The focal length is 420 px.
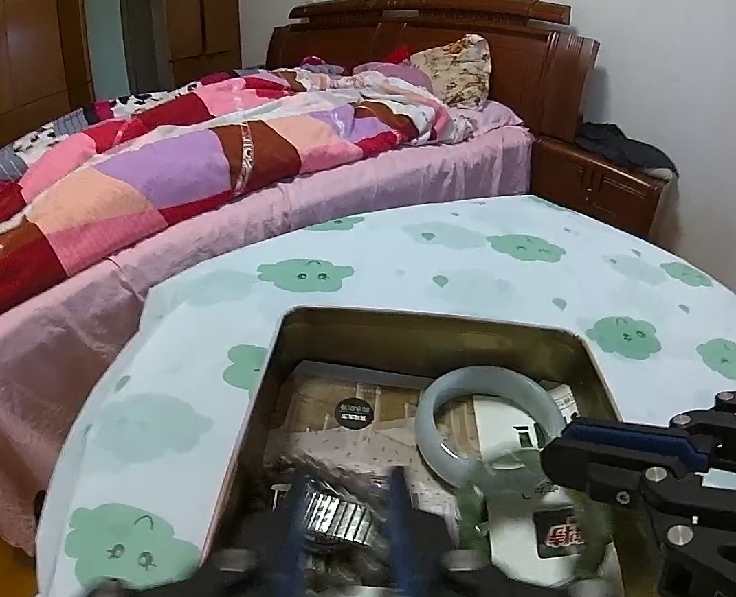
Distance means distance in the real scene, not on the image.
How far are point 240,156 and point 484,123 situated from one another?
3.318 feet

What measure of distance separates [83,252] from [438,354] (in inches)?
25.74

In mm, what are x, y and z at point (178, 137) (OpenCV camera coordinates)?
(-391, -359, 794)

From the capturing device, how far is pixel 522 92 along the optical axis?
153.4 cm

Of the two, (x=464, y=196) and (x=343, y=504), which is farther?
(x=464, y=196)

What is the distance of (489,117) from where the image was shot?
1.501m

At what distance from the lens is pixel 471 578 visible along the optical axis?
67mm

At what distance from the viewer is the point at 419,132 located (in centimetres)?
121.9

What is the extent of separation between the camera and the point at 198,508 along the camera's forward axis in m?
0.147

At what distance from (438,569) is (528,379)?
14.6 cm

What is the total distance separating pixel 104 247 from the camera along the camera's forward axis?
2.052 feet

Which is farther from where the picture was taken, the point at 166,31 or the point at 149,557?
the point at 166,31

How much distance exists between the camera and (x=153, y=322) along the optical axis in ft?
0.897

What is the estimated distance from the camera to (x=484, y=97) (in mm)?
1536

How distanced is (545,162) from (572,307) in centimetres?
142.7

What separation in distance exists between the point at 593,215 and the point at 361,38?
149.6 centimetres

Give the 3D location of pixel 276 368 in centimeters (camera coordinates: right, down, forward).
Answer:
(-4.1, 3.1, 18.4)

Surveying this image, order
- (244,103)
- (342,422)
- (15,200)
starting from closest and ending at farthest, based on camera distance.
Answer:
(342,422), (15,200), (244,103)

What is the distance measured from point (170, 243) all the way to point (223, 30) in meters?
3.094

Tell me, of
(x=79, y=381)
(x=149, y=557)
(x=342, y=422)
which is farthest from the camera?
(x=79, y=381)

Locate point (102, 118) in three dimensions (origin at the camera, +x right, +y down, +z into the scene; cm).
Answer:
(-112.2, -84.6, 146.6)

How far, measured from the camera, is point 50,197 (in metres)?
0.622

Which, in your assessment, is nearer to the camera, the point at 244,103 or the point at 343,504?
the point at 343,504
